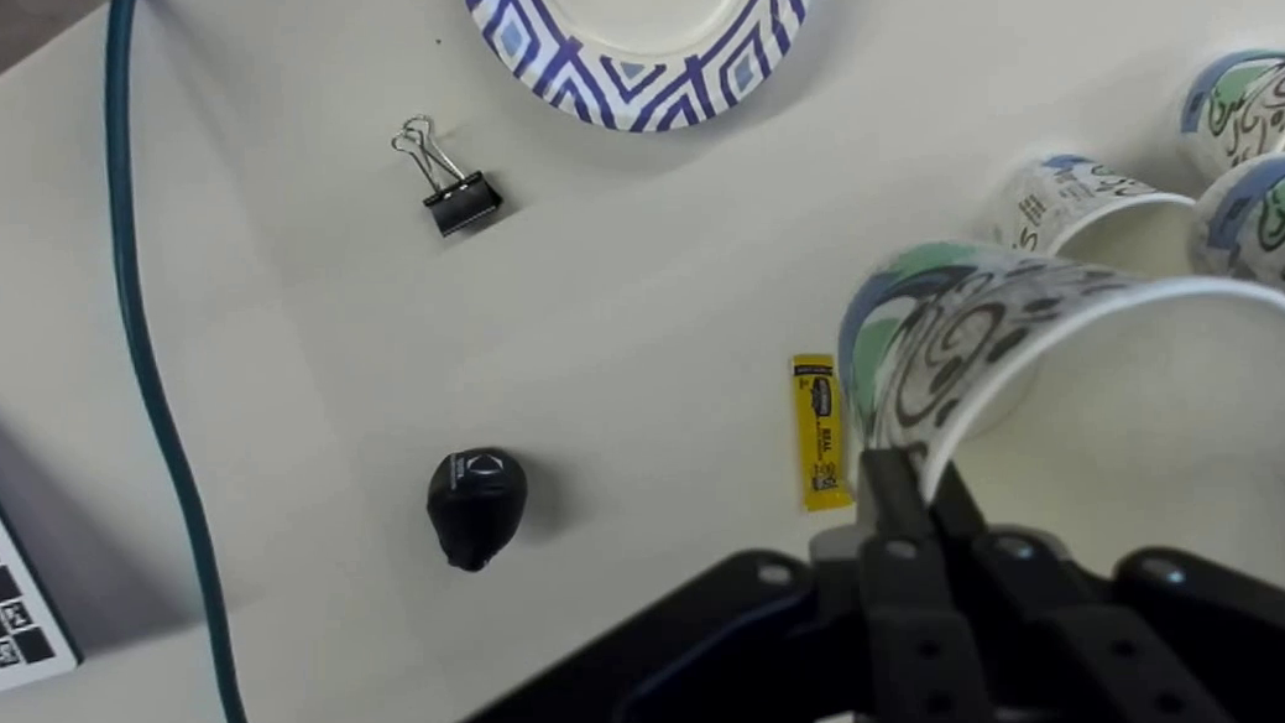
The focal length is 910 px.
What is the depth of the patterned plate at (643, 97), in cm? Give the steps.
Actual size ≈ 13.4 cm
Edge pixels: (484, 40), (795, 40)
Size in the image = 795 - 484 = 311 px
Depth = focal length · actual size / size in the image = 910 · 13.4 / 311 = 39.2 cm
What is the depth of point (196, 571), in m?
0.587
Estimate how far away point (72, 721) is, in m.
0.659
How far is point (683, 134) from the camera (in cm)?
44.6
